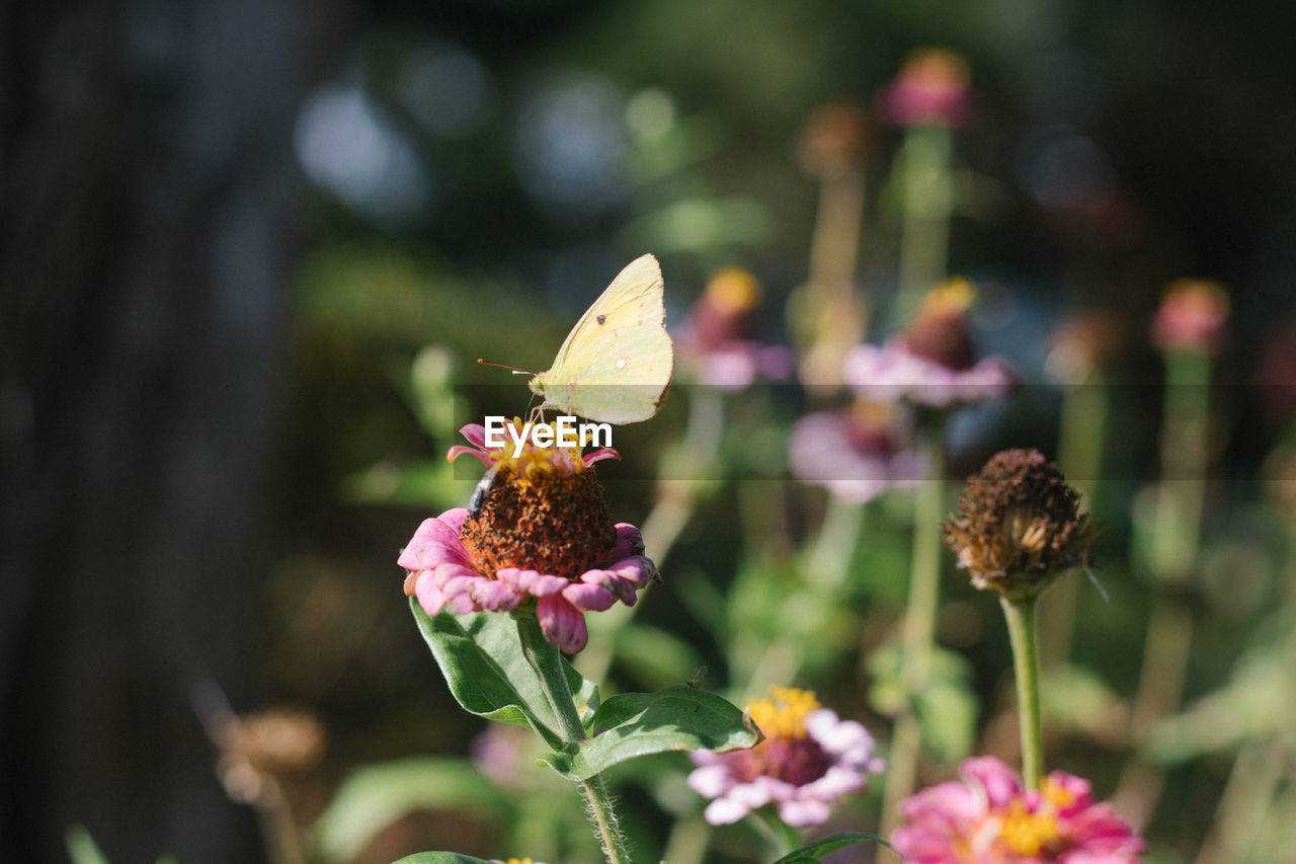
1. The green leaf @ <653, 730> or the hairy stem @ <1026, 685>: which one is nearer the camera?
the green leaf
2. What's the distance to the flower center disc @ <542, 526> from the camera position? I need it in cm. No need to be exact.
23 cm
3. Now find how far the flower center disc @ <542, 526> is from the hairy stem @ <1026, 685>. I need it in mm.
93 mm
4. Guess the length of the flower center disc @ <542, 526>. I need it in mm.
24 mm
